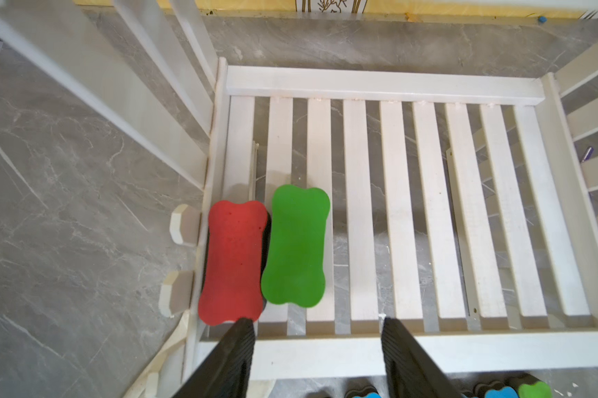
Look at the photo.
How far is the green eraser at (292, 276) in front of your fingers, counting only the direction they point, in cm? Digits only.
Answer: 4.4
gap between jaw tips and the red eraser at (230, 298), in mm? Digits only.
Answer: 64
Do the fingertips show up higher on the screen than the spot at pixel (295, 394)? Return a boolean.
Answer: true
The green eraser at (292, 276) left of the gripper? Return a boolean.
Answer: true
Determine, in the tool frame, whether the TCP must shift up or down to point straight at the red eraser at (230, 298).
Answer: down
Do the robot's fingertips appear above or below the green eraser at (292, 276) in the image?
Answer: below
